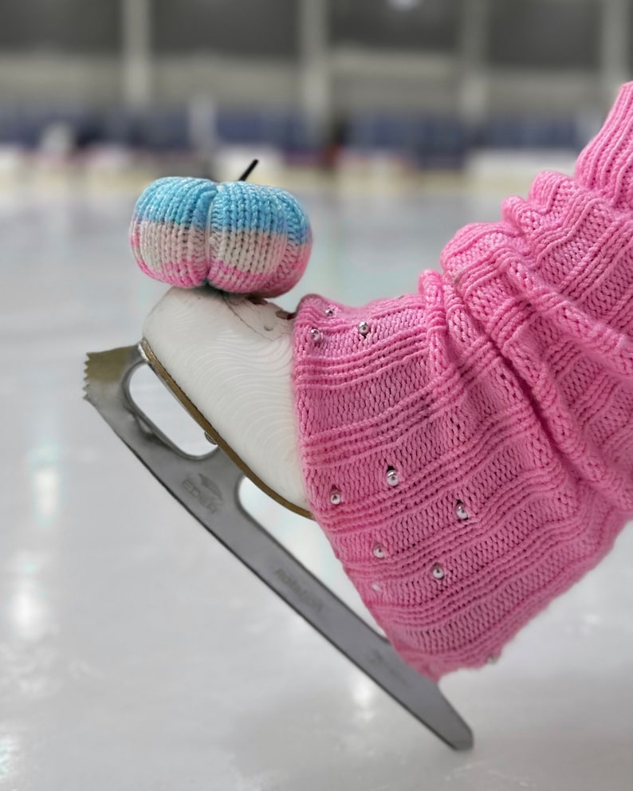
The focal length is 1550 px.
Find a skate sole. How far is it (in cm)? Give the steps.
Position in the image: (212, 430)
Edges: (139, 344), (308, 518)
Span in pixels = √((308 - 139)² + (518 - 344)²) = 243 px
Real span ≈ 11.5 cm
Distance = focal length · real span / span in pixels = 1550 · 11.5 / 243 = 73.4 cm
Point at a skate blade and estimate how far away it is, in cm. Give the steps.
Position in the image: (257, 542)
Edges: (88, 357), (464, 746)
Span in pixels = √((464 - 88)² + (746 - 357)²) = 541 px
Real span ≈ 27.6 cm
Distance = focal length · real span / span in pixels = 1550 · 27.6 / 541 = 79.1 cm
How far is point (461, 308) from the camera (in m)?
0.716
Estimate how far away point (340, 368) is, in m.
0.723
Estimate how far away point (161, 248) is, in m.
0.724
